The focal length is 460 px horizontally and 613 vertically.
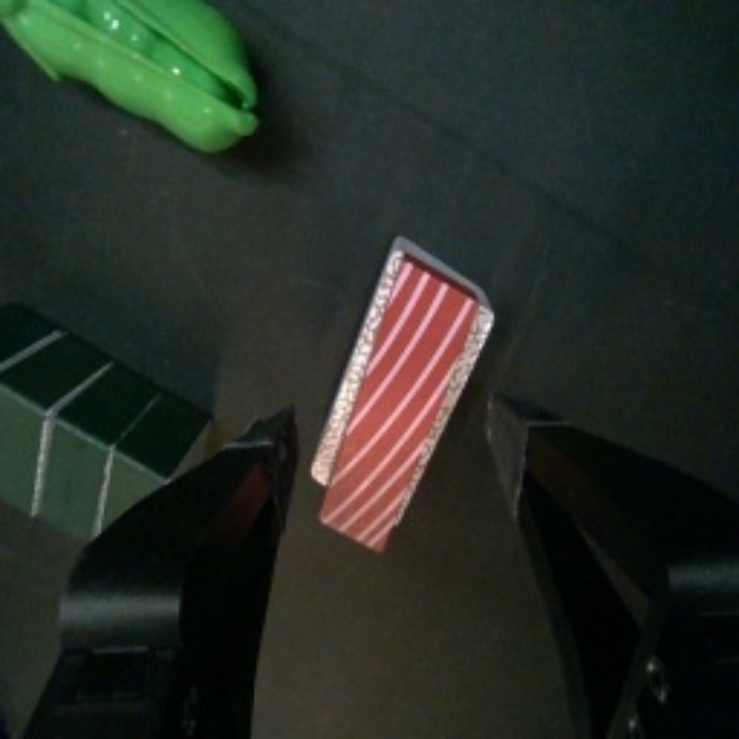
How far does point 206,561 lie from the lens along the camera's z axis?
0.256 feet

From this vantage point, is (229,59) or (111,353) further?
(111,353)

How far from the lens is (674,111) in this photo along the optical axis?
0.14m

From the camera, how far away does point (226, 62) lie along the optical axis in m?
0.12

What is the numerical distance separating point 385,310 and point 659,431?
0.11 meters

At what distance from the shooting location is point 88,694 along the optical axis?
6.6 cm

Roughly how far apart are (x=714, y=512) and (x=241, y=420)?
151mm

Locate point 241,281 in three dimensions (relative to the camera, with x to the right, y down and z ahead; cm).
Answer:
(-4.8, -2.3, 16.5)

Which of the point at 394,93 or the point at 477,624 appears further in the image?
the point at 477,624

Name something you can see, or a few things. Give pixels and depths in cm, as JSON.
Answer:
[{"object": "salmon sushi", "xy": [405, 391], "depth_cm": 14.3}]

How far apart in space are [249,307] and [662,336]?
14.4 centimetres

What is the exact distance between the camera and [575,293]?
0.15 metres

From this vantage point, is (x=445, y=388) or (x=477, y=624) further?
(x=477, y=624)

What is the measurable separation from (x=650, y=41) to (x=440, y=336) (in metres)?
0.09

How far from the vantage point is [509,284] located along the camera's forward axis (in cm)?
15.4

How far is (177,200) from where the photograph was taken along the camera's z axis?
160 mm

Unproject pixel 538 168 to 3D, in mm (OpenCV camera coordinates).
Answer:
(53, -47, 144)

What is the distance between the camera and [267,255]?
0.16 meters
